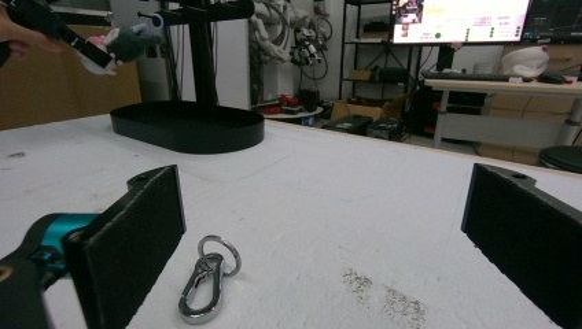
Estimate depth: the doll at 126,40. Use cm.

49.3 cm.

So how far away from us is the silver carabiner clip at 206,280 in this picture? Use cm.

Depth: 18.1 cm.

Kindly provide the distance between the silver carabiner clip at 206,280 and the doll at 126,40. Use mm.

Around 473 mm, point to point.

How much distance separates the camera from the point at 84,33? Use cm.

172.9 cm.

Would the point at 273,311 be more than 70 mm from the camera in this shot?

yes

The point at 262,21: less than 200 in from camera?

yes

